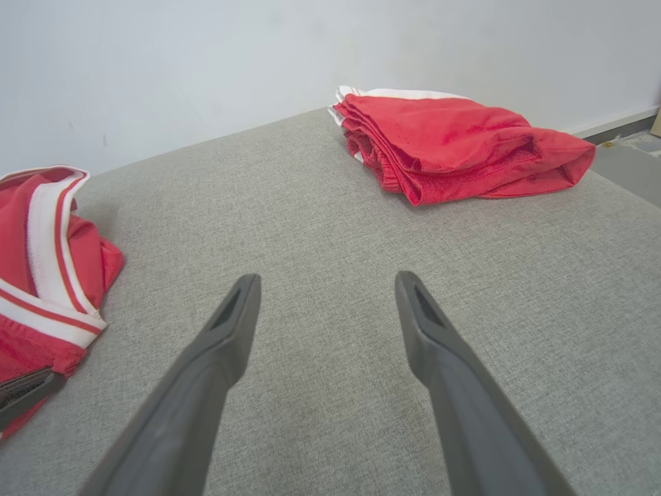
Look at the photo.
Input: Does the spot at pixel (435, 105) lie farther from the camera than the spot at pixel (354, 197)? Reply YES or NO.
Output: YES.
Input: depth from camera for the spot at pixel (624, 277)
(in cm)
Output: Looks like 18 cm.
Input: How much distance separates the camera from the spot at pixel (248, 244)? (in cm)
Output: Estimated at 24 cm.
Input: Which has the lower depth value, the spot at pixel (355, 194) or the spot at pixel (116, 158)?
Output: The spot at pixel (355, 194) is in front.
